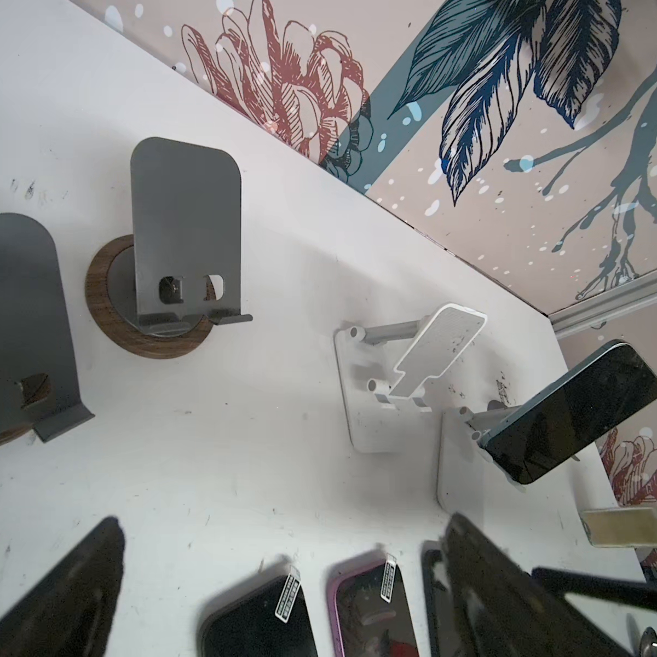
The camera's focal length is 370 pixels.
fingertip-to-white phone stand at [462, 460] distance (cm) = 37.0
